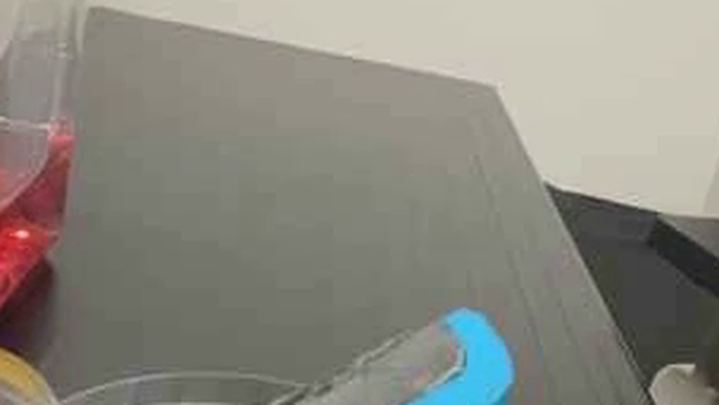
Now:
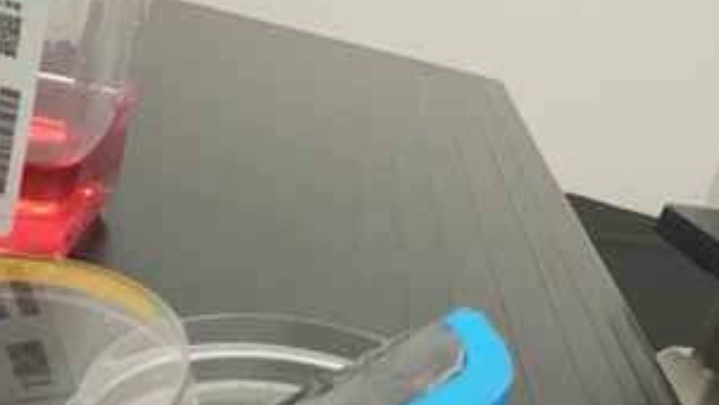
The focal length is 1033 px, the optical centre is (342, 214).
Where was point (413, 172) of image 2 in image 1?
[392, 191]
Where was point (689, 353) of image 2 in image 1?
[690, 371]
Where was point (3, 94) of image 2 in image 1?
out of view
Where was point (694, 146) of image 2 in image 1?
[704, 139]
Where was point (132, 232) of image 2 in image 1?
[79, 277]
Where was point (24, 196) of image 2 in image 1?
out of view
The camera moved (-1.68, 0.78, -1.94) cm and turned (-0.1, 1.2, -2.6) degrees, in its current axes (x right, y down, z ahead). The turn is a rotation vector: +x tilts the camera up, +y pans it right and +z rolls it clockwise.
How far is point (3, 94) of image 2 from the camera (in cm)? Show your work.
In image 1: out of view, so can't triangulate
Depth by eye ≈ 22.8 cm
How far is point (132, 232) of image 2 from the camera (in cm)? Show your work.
In image 1: (79, 277)
Lens distortion: small
Corrected for the turn = (79, 277) rotated by (0.1, -1.2, 2.6) degrees = (53, 263)
Shift in x = 53 - 132 = -79 px
Pixels from centre = 53 - 342 = -289 px
Depth = (focal length * move right - pixels from centre * move ahead) / shift = (1033 * (-1.68) - (-289) * (-1.94)) / (-79) = (-1735.44 - 560.66) / (-79) = -2296.1 / (-79) = 29.1 cm
